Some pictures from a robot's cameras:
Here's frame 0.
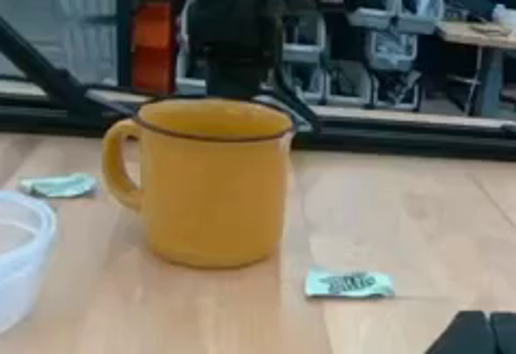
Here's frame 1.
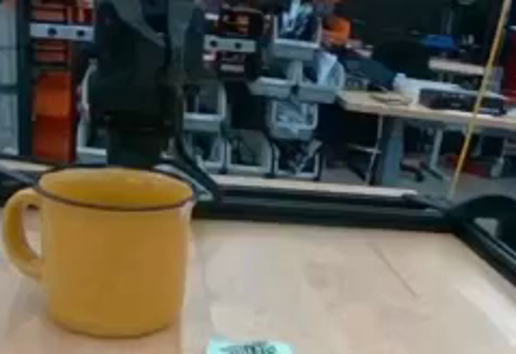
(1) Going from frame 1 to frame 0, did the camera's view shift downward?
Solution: yes
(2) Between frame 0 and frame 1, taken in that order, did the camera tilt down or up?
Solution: up
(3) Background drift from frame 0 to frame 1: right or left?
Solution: left
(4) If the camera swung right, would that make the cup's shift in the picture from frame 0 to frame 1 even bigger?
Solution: yes
